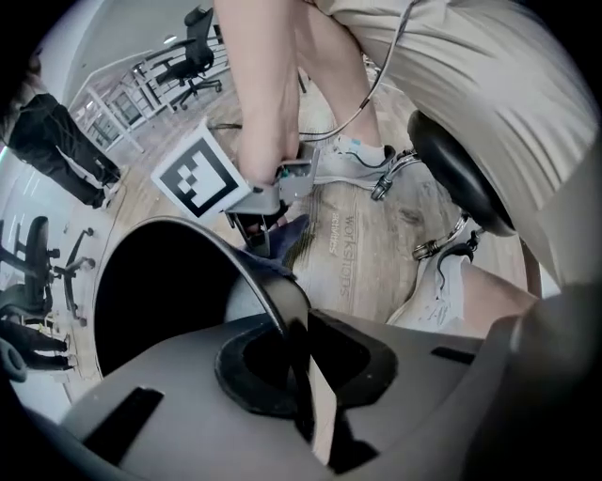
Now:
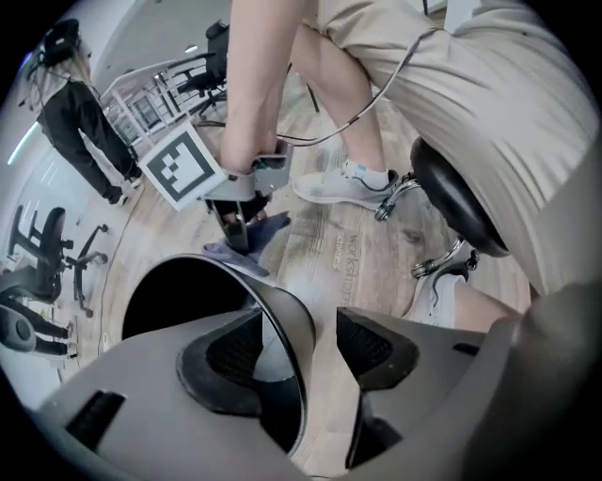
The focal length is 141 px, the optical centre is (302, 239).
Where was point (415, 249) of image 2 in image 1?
[414, 229]
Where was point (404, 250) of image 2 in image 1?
[404, 231]
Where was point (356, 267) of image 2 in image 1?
[355, 250]
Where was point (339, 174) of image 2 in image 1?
[331, 150]
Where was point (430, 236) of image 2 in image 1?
[428, 216]
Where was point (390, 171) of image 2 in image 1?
[386, 146]
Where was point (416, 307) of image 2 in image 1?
[420, 291]
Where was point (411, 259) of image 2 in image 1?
[411, 241]
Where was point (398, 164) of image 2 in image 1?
[392, 143]
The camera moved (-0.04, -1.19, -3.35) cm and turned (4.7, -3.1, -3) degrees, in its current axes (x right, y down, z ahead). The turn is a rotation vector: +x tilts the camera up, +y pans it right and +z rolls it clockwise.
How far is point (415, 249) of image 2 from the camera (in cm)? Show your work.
Same point in image 1: (414, 229)
Lens distortion: too large to triangulate
Estimated depth ~ 33.6 cm
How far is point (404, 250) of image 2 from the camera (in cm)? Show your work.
Same point in image 1: (404, 231)
Lens distortion: too large to triangulate
Estimated depth ~ 33.8 cm
